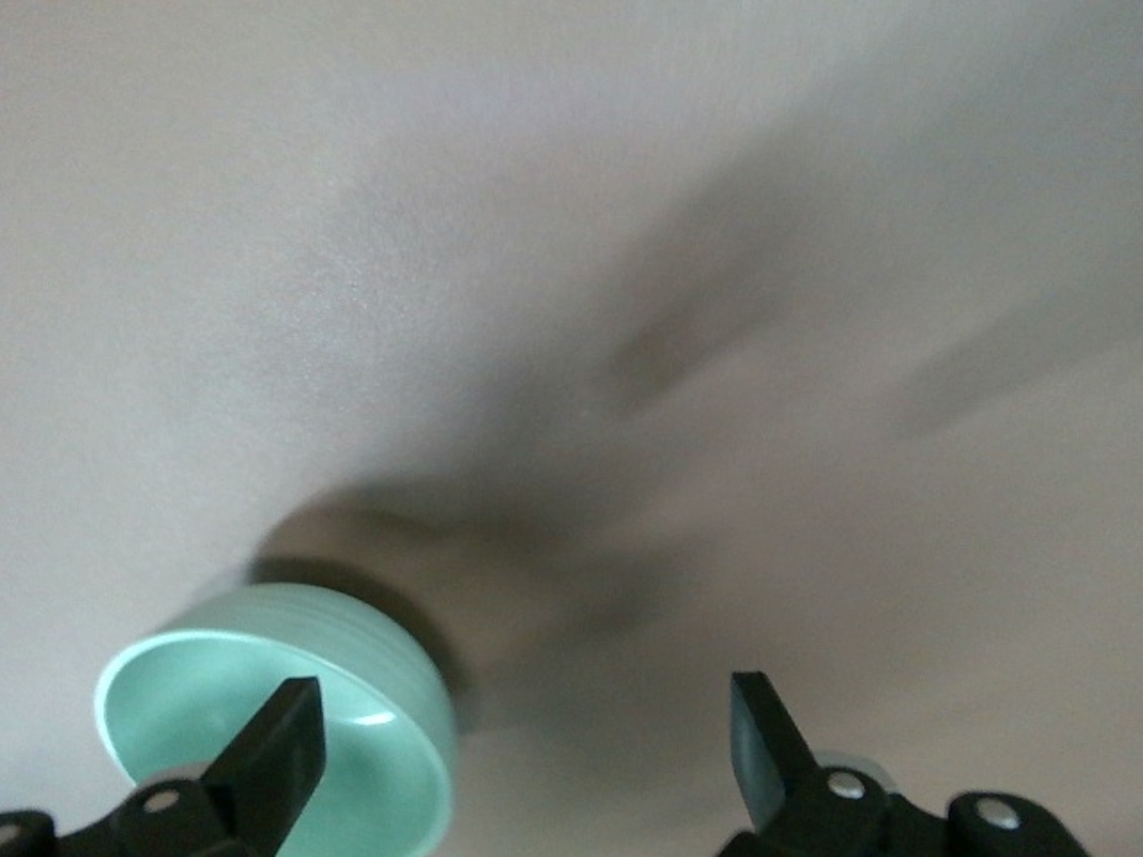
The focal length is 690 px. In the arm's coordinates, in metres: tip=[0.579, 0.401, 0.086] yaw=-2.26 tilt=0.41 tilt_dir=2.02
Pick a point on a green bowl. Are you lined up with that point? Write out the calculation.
Green bowl: at (175, 695)
Where the gripper would land: (587, 486)
Gap right in the image ≈ -0.161 m
Gap up in the image ≈ -0.091 m
Image right, in the arm's axes = (cos(yaw), sin(yaw)) = (cos(-2.26), sin(-2.26)) = (-0.636, -0.772)
Image up, in the arm's axes = (-sin(yaw), cos(yaw)) = (0.772, -0.636)
Move = gap right × image right + gap up × image up = -0.161 × (-0.636, -0.772) + (-0.091) × (0.772, -0.636) = (0.032, 0.182) m
New position = tip + move = (0.579, 0.401) + (0.032, 0.182) = (0.611, 0.583) m
Length of the move = √(0.032² + 0.182²) = 0.185 m
Lined up (within 0.02 m)? 0.185 ≥ 0.02, so no
